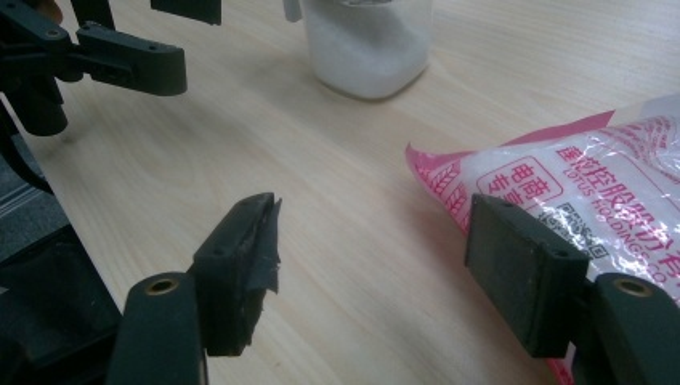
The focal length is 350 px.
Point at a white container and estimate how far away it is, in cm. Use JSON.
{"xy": [369, 36], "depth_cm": 20.7}
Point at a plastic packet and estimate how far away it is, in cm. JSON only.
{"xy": [589, 172], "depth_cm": 12.4}
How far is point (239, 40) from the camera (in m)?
0.309
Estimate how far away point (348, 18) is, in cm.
19.8
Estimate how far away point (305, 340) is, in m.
0.145
